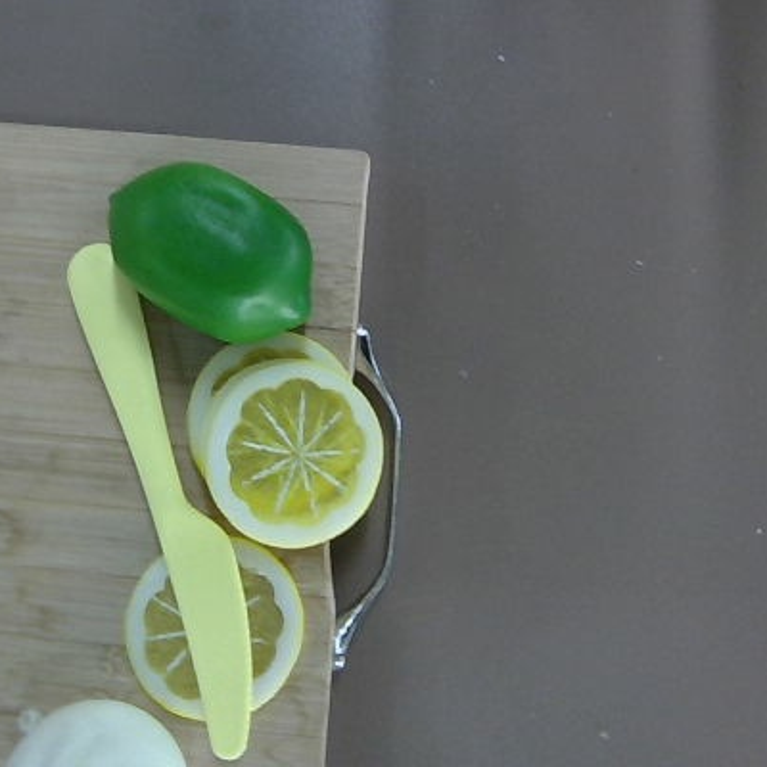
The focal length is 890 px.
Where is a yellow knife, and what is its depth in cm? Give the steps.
Pixel: (198, 555)
Edge pixels: (97, 245), (248, 732)
Size in the image = √((248 − 97)² + (732 − 245)²) = 510 px
True size ≈ 16.9 cm
Depth = focal length × true size ÷ size in the image = 890 × 16.9 ÷ 510 = 29.5 cm
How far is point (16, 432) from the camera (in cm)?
30.8
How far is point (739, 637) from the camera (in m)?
0.306
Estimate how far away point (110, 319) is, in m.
0.303
